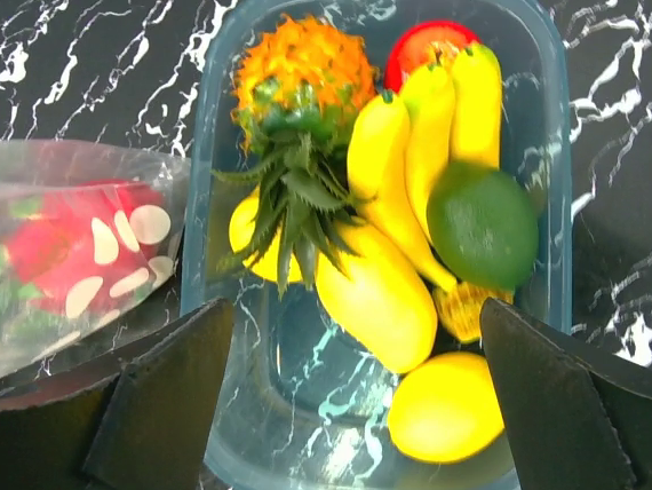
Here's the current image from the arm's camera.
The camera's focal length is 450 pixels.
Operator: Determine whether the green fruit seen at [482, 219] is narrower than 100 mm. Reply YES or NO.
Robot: YES
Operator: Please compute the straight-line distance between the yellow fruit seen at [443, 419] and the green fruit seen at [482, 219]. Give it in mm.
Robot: 133
